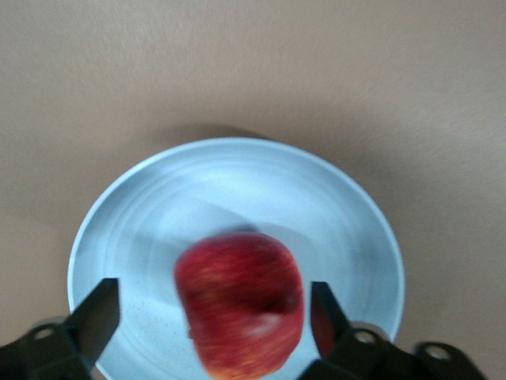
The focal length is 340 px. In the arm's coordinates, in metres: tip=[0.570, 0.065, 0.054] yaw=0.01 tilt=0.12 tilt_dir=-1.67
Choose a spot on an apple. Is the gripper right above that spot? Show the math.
Apple: pixel (238, 279)
Where the gripper would land: (216, 293)
Offset right in the picture ≈ 0.011 m
Offset up in the picture ≈ 0.006 m
Picture right, in the arm's axes = (cos(yaw), sin(yaw)) = (cos(0.01), sin(0.01)) = (1.000, 0.010)
Picture up, in the arm's axes = (-sin(yaw), cos(yaw)) = (-0.010, 1.000)
Move = offset right * picture right + offset up * picture up = 0.011 * (1.000, 0.010) + 0.006 * (-0.010, 1.000) = (0.011, 0.006) m
Goal = tip + move = (0.570, 0.065) + (0.011, 0.006) = (0.581, 0.071) m
Length of the move = sqrt(0.011^2 + 0.006^2) = 0.013 m
Lined up (within 0.02 m)? 0.013 < 0.02, so yes
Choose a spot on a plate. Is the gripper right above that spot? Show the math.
Plate: pixel (200, 190)
Where the gripper would land: (216, 293)
Offset right in the picture ≈ -0.012 m
Offset up in the picture ≈ 0.043 m
Picture right, in the arm's axes = (cos(yaw), sin(yaw)) = (cos(0.01), sin(0.01)) = (1.000, 0.010)
Picture up, in the arm's axes = (-sin(yaw), cos(yaw)) = (-0.010, 1.000)
Move = offset right * picture right + offset up * picture up = -0.012 * (1.000, 0.010) + 0.043 * (-0.010, 1.000) = (-0.012, 0.043) m
Goal = tip + move = (0.570, 0.065) + (-0.012, 0.043) = (0.558, 0.108) m
Length of the move = sqrt((-0.012)^2 + 0.043^2) = 0.045 m
Lined up (within 0.02 m)? 0.045 >= 0.02, so no
